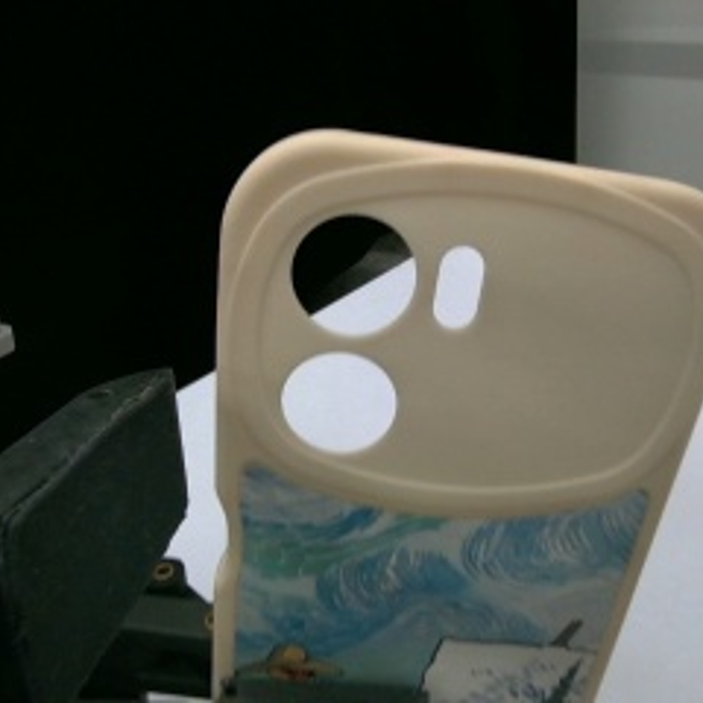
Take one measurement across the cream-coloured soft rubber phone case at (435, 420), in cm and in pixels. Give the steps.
Real span ≈ 6.7 cm
Edge pixels: (217, 404), (688, 439)
Apparent span = √((688 - 217)² + (439 - 404)²) = 472 px
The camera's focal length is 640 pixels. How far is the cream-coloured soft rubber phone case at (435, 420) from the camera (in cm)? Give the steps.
Distance = focal length × real span / apparent span = 640 × 6.7 / 472 = 9.1 cm
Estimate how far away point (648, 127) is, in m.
1.573
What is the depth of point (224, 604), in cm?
10.3
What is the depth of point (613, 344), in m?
0.086
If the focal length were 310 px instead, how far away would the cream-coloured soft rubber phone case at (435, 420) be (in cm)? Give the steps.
Distance = focal length × real span / apparent span = 310 × 6.7 / 472 = 4.4 cm
